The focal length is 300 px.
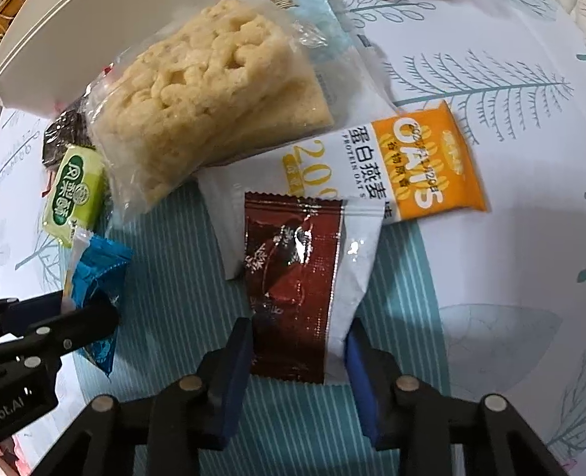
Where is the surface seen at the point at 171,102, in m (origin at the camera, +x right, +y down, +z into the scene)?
(-0.047, -0.052, 0.101)

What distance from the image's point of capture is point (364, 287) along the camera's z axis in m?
0.107

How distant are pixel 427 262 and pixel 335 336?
0.181ft

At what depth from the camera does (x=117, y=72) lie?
108 mm

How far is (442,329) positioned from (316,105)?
11.5cm

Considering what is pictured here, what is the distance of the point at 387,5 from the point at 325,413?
24.4 centimetres

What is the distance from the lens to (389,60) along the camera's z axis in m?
0.144

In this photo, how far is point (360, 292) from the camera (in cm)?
10.8

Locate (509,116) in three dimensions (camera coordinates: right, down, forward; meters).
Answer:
(0.120, -0.069, 0.126)

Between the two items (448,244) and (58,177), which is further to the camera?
(58,177)

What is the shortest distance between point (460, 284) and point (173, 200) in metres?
0.154

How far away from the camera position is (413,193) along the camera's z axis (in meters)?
0.116

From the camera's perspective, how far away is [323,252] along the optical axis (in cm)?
10.8

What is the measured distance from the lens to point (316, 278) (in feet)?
0.358

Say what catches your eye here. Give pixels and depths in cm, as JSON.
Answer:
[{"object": "brown-and-white packet", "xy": [297, 273], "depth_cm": 11.0}, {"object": "blue packet", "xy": [99, 268], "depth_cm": 13.2}]

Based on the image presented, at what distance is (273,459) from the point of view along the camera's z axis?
127mm

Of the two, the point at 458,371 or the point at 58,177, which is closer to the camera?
the point at 458,371

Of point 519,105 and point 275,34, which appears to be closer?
point 275,34
